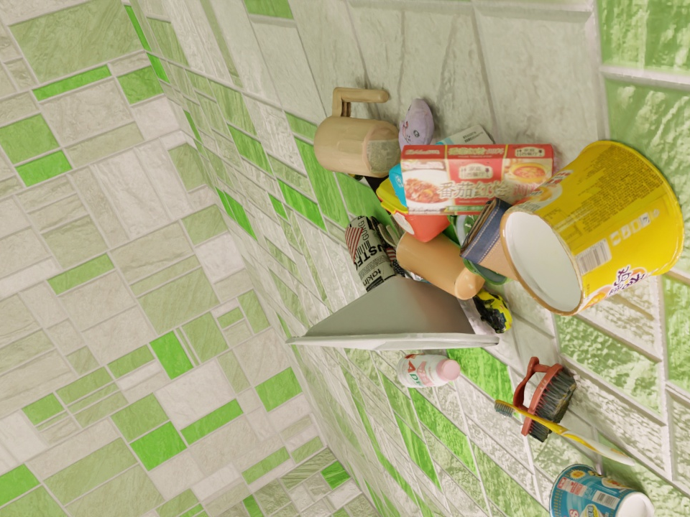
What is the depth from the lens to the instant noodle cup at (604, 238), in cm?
59.1
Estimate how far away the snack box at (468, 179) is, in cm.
68.2
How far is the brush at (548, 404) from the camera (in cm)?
88.5
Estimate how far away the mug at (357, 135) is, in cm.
94.7
